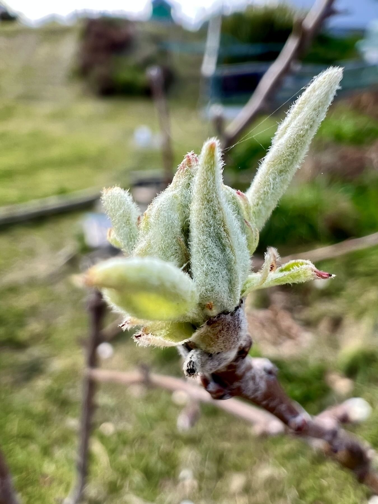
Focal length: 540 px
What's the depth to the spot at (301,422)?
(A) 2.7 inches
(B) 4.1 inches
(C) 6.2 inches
B

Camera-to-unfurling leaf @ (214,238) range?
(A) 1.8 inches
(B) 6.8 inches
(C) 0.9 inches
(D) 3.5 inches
D

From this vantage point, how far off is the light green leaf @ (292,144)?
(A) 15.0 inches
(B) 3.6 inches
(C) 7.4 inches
B

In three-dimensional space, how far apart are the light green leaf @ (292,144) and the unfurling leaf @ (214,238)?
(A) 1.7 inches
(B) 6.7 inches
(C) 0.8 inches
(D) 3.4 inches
C

